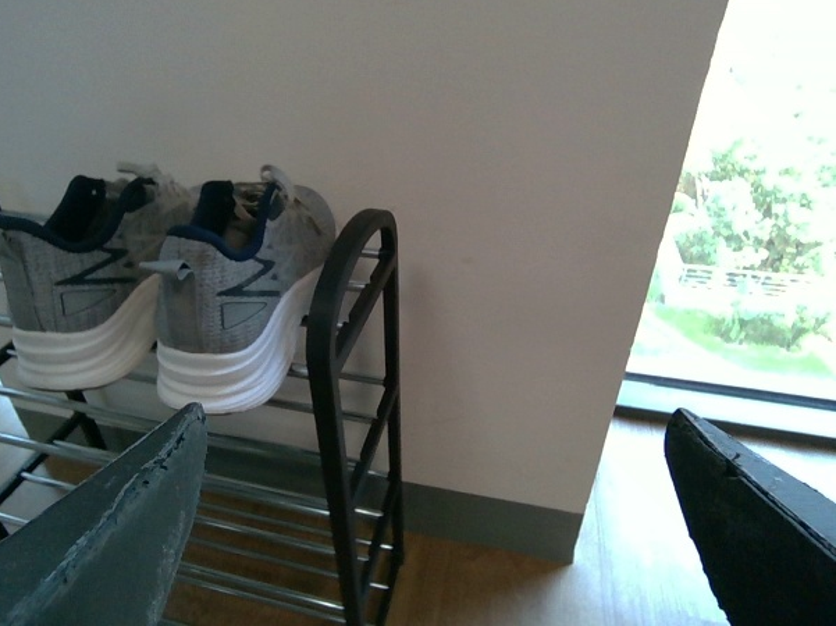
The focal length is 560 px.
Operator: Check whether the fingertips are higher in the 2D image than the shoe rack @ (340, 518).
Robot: Yes.
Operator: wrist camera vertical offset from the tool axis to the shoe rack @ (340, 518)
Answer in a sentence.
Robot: Seen from the wrist camera, the shoe rack sits off the gripper axis vertically, at 11.7 inches down.
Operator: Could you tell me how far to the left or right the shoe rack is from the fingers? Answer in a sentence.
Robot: Seen from the wrist camera, the shoe rack is offset from the fingertips by 1.9 inches to the left.
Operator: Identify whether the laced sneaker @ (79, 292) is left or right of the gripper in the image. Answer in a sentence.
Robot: Compared with the jaws, the laced sneaker @ (79, 292) is off to the left.
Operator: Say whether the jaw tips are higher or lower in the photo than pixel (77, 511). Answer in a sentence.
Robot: In the photo, the jaw tips appear higher than pixel (77, 511).
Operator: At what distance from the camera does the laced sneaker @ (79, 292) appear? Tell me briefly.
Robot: The depth of the laced sneaker @ (79, 292) is 13.9 inches.
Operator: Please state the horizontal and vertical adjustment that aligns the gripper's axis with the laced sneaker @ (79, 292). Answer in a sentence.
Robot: The gripper should go 8.2 inches to the left and 4.1 inches down.
